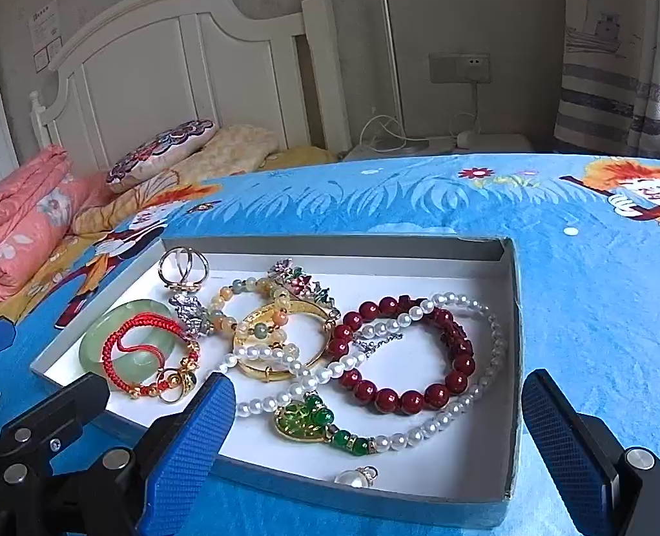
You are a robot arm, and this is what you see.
camera depth of the loose pearl earring at (358, 476) = 153 mm.
viewer distance to the spot at (539, 235) = 286 mm.
depth at the green pendant at (306, 418) = 175 mm.
camera depth of the spot at (270, 491) = 152 mm.
farther item, the spot at (474, 149) vs the spot at (399, 434) = The spot at (474, 149).
the green pendant at (306, 418) to the loose pearl earring at (358, 476) dist = 37 mm.
shallower of the spot at (130, 108) and the spot at (614, 342) = The spot at (614, 342).
the spot at (205, 20) range from camera = 1072 mm.
